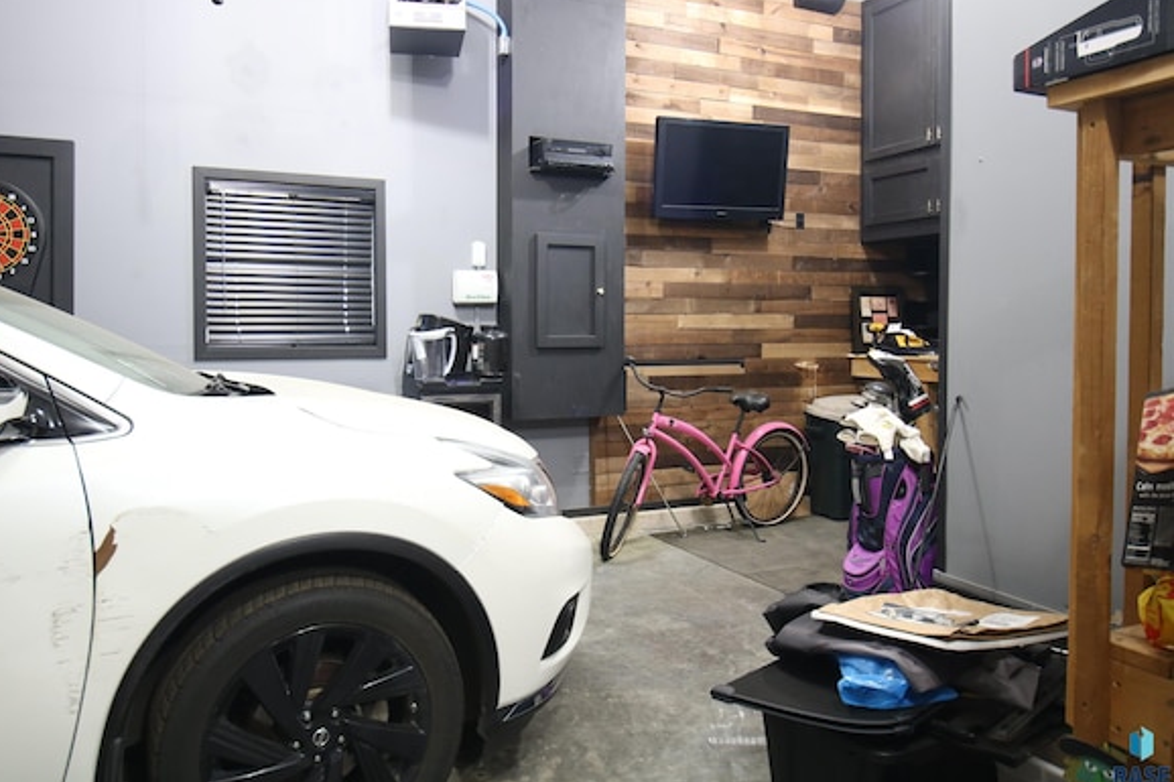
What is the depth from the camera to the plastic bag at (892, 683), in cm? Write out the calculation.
Edge pixels: (837, 681), (956, 694)
True size across the view ≈ 24.8 cm
Size in the image = sqrt((956 - 837)^2 + (694 - 681)^2) = 120 px
Focal length ≈ 740 px
Depth = focal length * true size / size in the image = 740 * 24.8 / 120 = 152.9 cm
